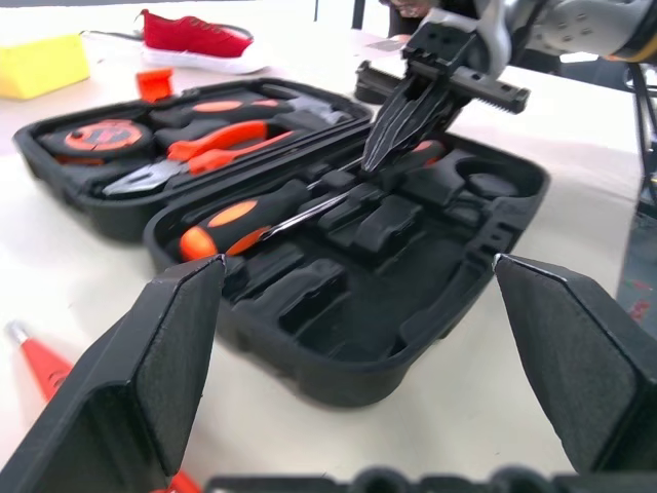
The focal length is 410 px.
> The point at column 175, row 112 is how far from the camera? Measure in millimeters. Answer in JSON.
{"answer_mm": 308}
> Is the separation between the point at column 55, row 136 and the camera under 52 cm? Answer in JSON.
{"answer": true}
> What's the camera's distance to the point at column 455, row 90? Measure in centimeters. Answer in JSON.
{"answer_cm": 24.7}
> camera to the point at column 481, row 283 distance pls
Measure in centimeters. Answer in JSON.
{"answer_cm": 17.6}
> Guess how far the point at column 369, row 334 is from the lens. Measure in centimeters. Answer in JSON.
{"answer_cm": 16.6}
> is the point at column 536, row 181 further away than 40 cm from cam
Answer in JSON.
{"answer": false}
